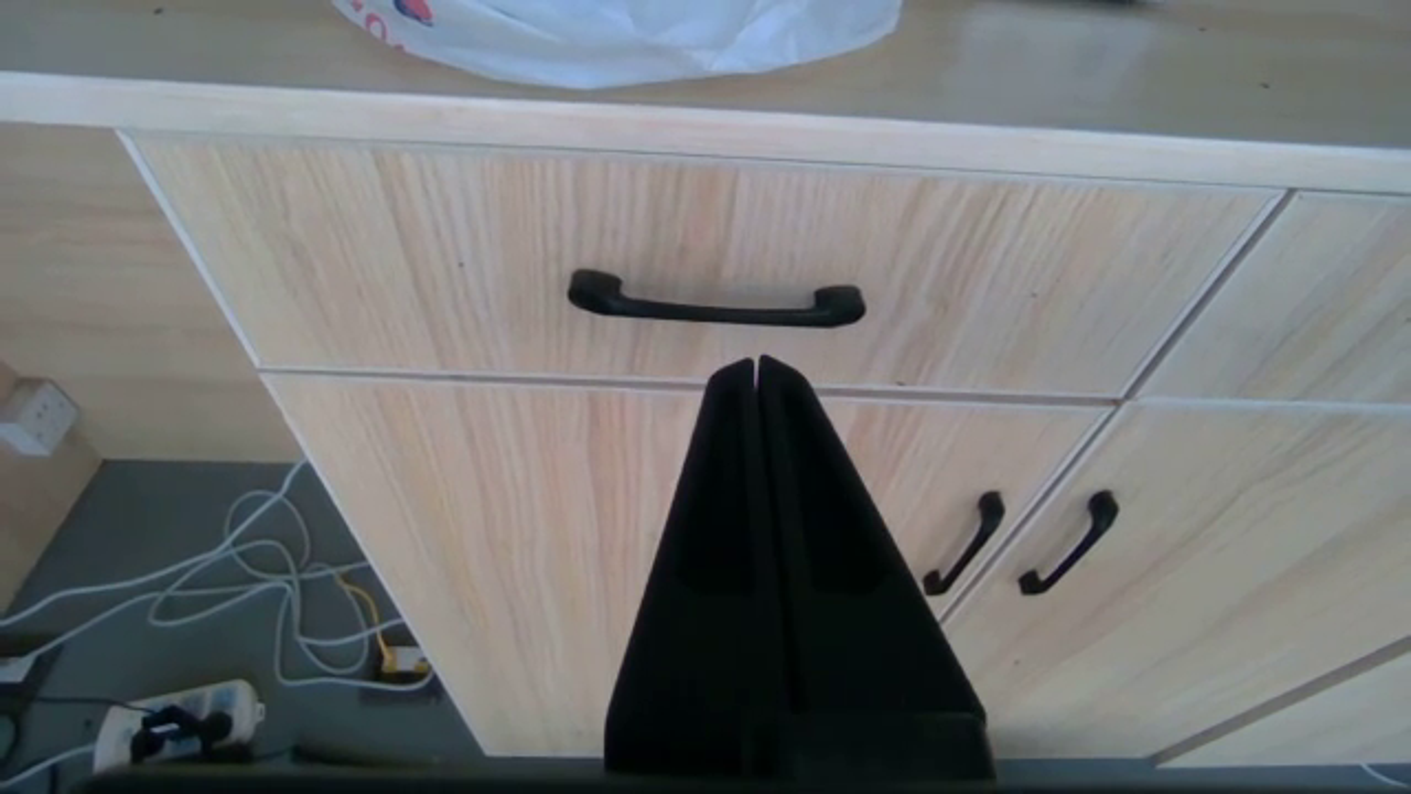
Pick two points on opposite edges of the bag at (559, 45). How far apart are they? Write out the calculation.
Physical size ≈ 15.9 cm
Edges: (391, 45), (867, 45)
Size in the image = 867 - 391 = 476 px
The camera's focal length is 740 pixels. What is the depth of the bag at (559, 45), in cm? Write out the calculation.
Distance = focal length × physical size / size in the image = 740 × 15.9 / 476 = 24.7 cm
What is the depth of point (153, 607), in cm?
106.0
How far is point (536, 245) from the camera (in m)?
0.265
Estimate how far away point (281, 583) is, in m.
1.090
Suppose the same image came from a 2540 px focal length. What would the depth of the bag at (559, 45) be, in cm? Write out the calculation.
Distance = focal length × physical size / size in the image = 2540 × 15.9 / 476 = 84.8 cm
